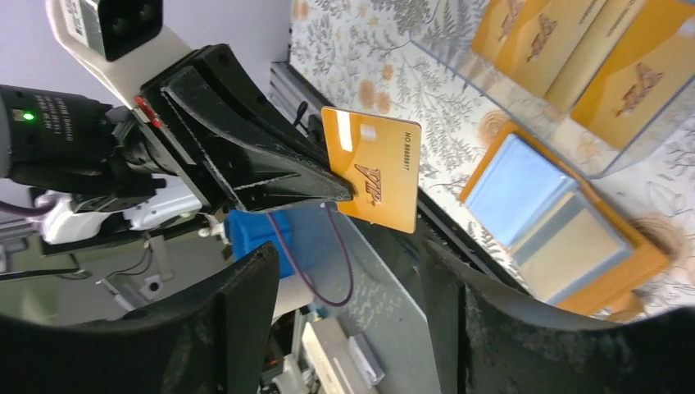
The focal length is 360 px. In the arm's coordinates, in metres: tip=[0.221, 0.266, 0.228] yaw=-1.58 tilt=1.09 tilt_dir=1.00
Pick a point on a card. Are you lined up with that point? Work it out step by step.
Card: pixel (372, 143)
Spot straight below the gripper: (611, 164)
Offset right in the image ≈ -0.038 m
Offset up in the image ≈ 0.032 m
Image right, in the arm's axes = (cos(yaw), sin(yaw)) = (cos(-1.58), sin(-1.58)) = (-0.009, -1.000)
Image up, in the arm's axes = (-sin(yaw), cos(yaw)) = (1.000, -0.009)
Move = offset right * image right + offset up * image up = -0.038 * (-0.009, -1.000) + 0.032 * (1.000, -0.009) = (0.032, 0.038) m
Goal = tip + move = (0.221, 0.266) + (0.032, 0.038) = (0.253, 0.304) m
Length of the move = sqrt(0.032^2 + 0.038^2) = 0.050 m
Lined up (within 0.02 m)? 0.050 >= 0.02, so no
